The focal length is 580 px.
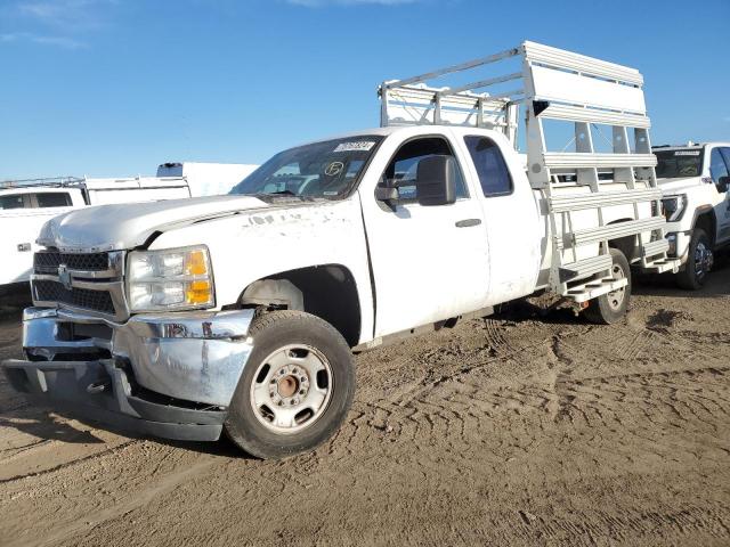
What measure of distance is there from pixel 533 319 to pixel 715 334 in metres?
1.85

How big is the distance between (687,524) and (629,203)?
4.50 m

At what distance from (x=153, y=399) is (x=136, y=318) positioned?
0.44 metres

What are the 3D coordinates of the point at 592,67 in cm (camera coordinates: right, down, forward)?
(247, -224, 634)

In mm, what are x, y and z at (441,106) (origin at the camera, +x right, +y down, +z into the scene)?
(1016, -2205, 7699)

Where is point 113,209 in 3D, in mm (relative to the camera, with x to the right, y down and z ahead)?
(-1565, -401, 3631)

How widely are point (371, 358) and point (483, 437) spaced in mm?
2011

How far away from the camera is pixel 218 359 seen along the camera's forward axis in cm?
302

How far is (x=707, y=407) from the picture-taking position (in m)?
4.04

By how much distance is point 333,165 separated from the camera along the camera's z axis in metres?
4.33

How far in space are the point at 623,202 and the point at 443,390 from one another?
328 cm

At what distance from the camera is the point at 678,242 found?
7676 mm

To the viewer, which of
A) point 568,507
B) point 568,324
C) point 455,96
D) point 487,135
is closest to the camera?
point 568,507

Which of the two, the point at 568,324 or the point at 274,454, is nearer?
the point at 274,454

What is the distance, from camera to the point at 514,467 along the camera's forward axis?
3.29 m

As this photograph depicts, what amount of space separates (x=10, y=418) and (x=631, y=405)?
4557 mm

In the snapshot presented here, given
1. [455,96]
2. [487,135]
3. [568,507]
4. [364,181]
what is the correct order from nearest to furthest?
[568,507] → [364,181] → [487,135] → [455,96]

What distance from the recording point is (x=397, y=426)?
3.88m

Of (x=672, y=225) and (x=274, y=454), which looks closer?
(x=274, y=454)

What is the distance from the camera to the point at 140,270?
10.2 ft

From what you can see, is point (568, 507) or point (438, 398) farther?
point (438, 398)

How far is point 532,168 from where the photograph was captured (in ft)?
18.0

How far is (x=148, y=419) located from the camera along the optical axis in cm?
302
